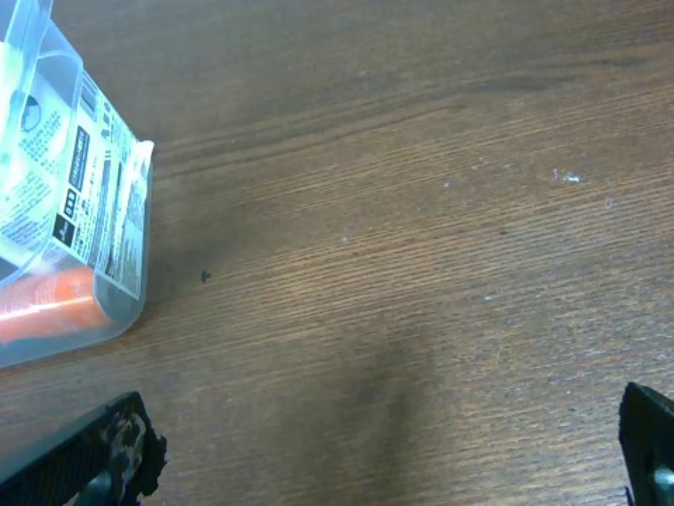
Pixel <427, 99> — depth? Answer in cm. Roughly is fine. 25
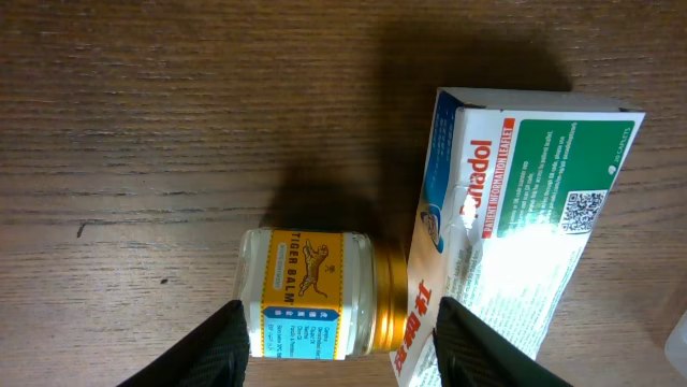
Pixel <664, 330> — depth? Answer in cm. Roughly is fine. 17
